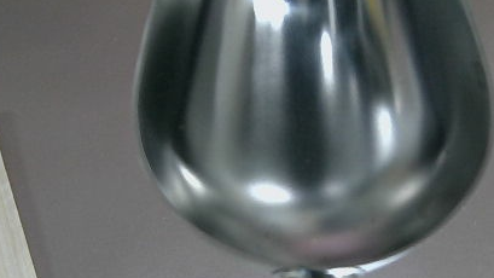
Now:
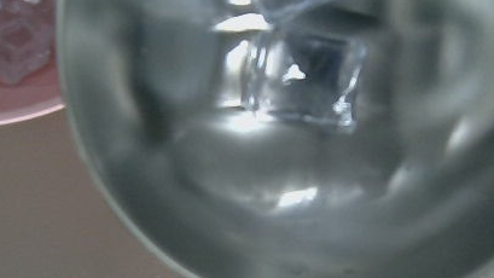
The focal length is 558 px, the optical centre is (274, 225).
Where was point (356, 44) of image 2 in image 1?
out of view
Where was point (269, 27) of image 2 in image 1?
out of view
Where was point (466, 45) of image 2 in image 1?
out of view
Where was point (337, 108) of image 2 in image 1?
out of view
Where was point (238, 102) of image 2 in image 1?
out of view
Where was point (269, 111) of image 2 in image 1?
out of view
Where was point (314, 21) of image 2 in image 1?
out of view
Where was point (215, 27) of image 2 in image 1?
out of view
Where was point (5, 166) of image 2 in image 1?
out of view
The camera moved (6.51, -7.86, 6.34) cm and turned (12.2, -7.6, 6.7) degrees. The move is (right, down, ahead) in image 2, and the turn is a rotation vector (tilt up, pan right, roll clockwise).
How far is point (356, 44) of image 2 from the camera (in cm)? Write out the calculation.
In image 1: out of view, so can't triangulate
Depth by eye ≈ 12.0 cm
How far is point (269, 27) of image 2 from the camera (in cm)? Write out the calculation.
In image 1: out of view, so can't triangulate
Depth by eye ≈ 11.9 cm
